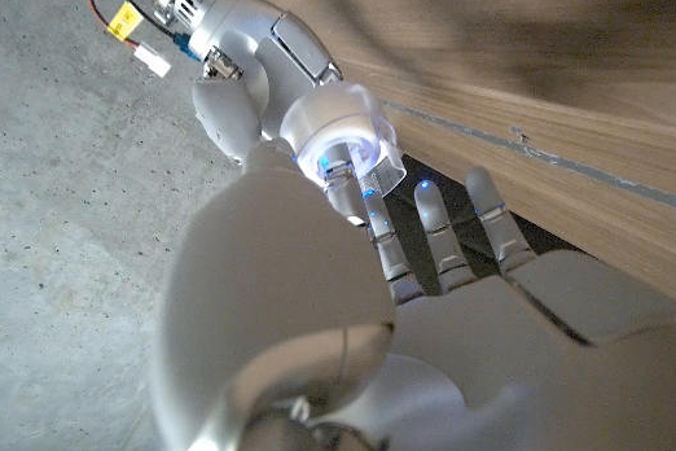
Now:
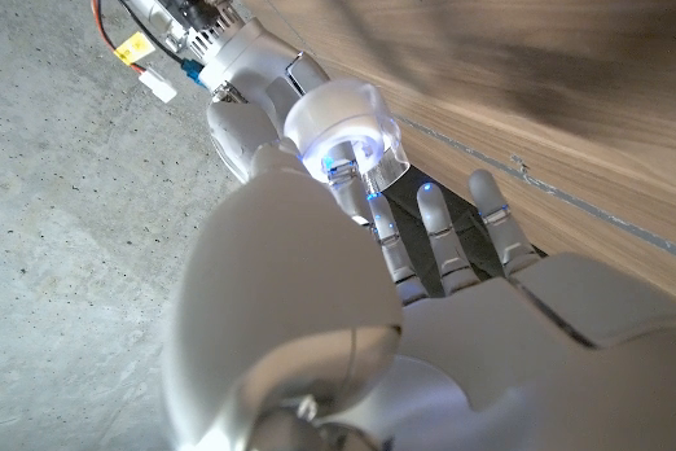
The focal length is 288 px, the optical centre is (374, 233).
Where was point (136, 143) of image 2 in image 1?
[142, 154]
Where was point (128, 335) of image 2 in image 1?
[144, 345]
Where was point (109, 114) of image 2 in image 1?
[115, 128]
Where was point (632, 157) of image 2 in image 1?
[633, 102]
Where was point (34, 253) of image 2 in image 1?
[50, 267]
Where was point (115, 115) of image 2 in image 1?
[121, 128]
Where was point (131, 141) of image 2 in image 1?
[137, 153]
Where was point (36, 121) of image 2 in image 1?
[47, 138]
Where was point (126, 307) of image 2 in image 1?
[140, 318]
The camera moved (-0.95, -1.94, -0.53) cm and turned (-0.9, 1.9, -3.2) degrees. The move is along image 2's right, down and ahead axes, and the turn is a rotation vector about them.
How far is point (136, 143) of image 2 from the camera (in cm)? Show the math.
In image 1: (142, 154)
Lens distortion: small, but non-square pixels can throw off triangulation
Depth by eye ~ 61.1 cm
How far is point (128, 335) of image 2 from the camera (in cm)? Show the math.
In image 1: (144, 345)
Lens distortion: small, but non-square pixels can throw off triangulation
Depth by eye ~ 80.2 cm
